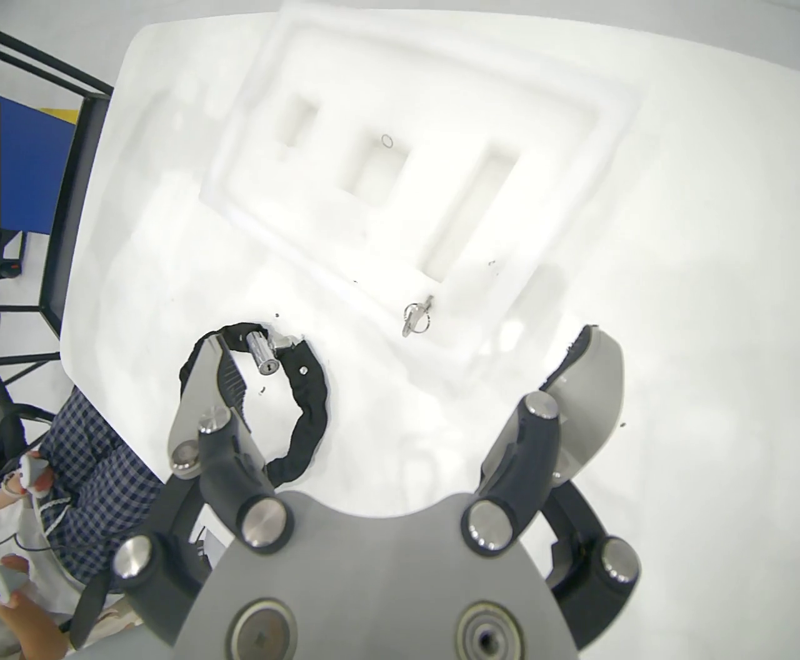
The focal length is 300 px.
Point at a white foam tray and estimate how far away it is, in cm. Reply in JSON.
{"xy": [407, 161], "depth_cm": 22.7}
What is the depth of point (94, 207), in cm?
45.1
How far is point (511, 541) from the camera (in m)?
0.056
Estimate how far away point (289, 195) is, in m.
0.265
